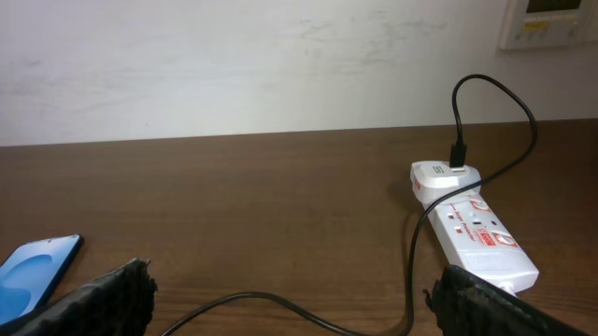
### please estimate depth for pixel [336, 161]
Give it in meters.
0.514 m

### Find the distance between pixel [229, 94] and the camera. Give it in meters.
0.603 m

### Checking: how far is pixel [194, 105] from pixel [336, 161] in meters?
0.316 m

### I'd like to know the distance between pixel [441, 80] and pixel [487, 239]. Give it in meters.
0.370 m

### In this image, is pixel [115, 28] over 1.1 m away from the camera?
no

